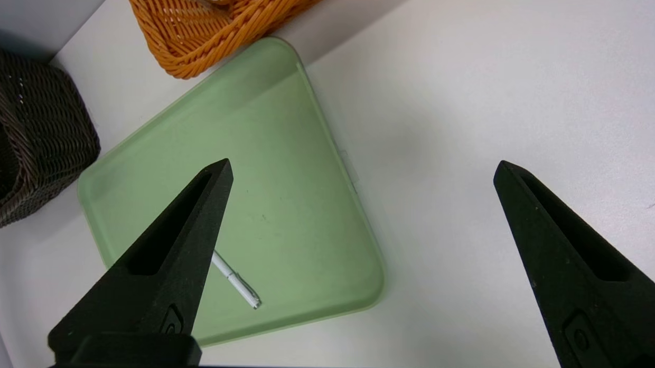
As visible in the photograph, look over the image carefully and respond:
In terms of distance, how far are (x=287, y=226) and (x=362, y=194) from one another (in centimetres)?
8.7

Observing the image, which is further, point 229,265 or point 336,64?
point 229,265

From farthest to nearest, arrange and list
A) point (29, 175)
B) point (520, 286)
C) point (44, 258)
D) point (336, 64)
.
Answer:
1. point (44, 258)
2. point (29, 175)
3. point (336, 64)
4. point (520, 286)

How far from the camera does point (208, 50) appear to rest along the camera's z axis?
25.3cm

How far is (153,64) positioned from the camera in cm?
40.2

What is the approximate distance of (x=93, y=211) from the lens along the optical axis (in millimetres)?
480

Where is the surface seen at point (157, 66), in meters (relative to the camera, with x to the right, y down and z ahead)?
(-0.198, -0.136, 0.400)

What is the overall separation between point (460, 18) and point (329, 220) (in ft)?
0.658

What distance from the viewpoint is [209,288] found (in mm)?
403

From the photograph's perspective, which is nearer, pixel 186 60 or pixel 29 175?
pixel 186 60

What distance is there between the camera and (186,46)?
28.2 cm

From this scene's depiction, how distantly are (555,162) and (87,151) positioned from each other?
20.25 inches

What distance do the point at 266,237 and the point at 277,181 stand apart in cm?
6.1

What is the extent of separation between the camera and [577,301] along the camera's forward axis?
7.3 cm

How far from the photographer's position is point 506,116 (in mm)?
254

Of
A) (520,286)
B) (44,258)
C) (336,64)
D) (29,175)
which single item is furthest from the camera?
(44,258)

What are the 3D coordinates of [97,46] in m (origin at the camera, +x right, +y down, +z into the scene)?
(-0.293, -0.175, 0.438)

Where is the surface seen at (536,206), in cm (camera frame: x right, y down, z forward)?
(5.7, 0.6, 9.1)

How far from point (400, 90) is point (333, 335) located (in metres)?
0.243

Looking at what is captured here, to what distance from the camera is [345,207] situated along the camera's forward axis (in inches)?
12.47

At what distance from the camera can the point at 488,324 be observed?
0.277 meters

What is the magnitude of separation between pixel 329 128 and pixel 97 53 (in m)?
0.342

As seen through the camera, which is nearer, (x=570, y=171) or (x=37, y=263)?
(x=570, y=171)
